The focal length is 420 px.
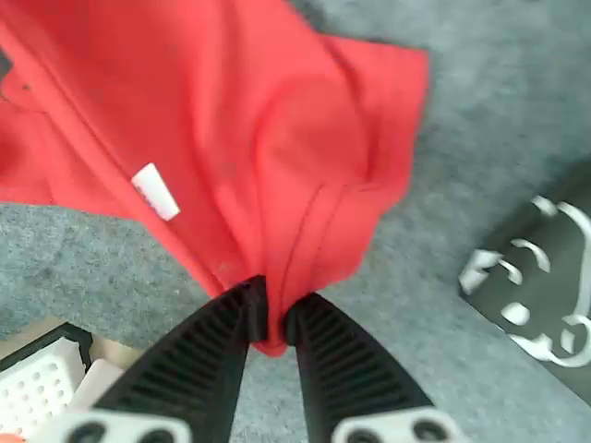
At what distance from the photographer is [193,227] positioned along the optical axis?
0.572ft

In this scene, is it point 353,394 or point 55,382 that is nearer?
point 353,394

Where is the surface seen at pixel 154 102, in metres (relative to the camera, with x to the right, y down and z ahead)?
(-0.060, -0.048, 0.167)

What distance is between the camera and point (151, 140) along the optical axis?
0.165 metres

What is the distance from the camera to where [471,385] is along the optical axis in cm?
25.0

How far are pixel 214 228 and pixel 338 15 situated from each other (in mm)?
105

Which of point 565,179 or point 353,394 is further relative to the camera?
point 565,179

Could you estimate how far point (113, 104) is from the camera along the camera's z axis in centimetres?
15.7

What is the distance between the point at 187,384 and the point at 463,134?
0.166 metres

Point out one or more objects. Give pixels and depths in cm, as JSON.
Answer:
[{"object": "red shirt", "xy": [232, 148], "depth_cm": 17.6}]

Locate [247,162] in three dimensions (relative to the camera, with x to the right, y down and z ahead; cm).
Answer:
(-2.4, -2.5, 17.8)

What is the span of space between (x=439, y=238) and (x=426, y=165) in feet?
0.131

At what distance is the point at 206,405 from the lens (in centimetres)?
8.2

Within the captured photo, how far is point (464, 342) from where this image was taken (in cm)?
23.9

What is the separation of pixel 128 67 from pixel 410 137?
0.117 m

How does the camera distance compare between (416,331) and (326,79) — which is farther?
(416,331)

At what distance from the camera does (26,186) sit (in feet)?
0.572

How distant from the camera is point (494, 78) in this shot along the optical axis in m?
0.189
